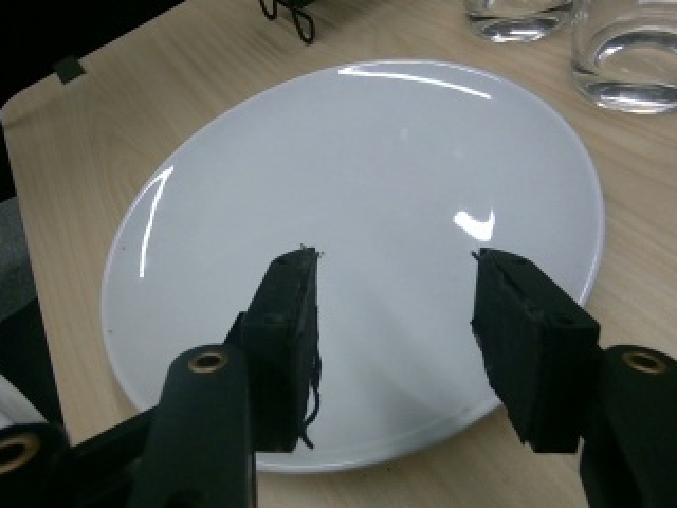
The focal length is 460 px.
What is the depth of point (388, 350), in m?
0.16
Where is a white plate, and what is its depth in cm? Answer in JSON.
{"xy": [396, 164], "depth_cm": 21.9}
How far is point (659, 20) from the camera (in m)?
0.19
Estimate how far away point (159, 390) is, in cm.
15.8
